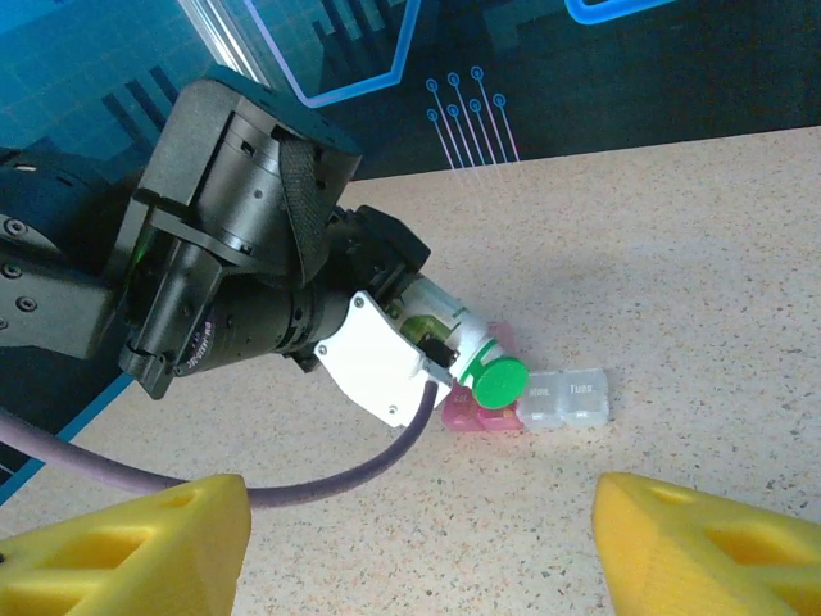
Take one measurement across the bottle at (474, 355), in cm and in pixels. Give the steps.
Physical size ≈ 10.3 cm
Opposite edges: (403, 291), (518, 395)
Apparent size = √((518 − 403)² + (395 − 291)²) = 155 px
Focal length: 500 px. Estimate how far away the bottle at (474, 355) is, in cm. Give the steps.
Depth = focal length × physical size / apparent size = 500 × 10.3 / 155 = 33.2 cm
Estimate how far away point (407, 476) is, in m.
0.370
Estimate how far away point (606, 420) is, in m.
0.325
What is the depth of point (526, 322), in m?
0.437
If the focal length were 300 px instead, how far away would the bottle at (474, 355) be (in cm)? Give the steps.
Depth = focal length × physical size / apparent size = 300 × 10.3 / 155 = 19.9 cm
